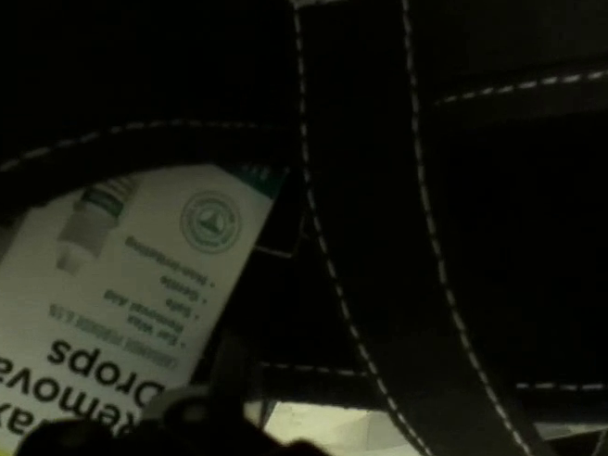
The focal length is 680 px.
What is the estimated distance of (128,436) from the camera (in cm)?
11.5

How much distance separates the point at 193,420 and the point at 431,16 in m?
0.09

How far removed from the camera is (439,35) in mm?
140

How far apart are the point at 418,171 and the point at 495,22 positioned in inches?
1.35

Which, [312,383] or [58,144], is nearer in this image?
[58,144]

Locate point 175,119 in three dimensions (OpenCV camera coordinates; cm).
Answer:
(-2.6, -2.2, 14.0)

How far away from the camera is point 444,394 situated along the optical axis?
149mm

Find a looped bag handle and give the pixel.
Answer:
[408, 293]

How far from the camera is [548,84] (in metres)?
0.14

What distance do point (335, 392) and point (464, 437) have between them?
36 mm

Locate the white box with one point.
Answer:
(93,319)

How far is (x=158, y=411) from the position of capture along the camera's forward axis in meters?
0.12

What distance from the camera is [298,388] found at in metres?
0.18

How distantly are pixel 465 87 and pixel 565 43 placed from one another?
22 mm

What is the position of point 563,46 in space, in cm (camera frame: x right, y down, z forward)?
(5.2, -3.6, 13.8)

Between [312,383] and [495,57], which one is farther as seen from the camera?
[312,383]

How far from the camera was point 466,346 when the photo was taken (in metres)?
0.14

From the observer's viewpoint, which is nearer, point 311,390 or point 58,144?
point 58,144

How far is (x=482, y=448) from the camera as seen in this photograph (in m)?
0.16
